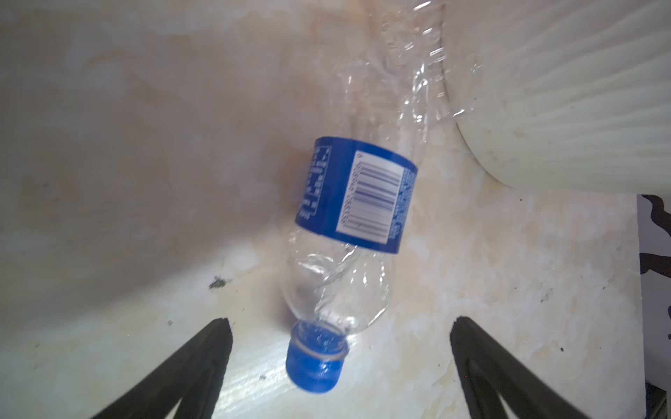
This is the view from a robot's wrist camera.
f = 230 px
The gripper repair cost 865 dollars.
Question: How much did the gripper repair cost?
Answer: 865 dollars

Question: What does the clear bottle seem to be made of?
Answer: Clear plastic

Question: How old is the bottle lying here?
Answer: I can't tell the bottle's age from a photo.

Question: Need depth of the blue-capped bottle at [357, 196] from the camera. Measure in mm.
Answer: approximately 101 mm

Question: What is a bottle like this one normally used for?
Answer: Holding drinks, such as water

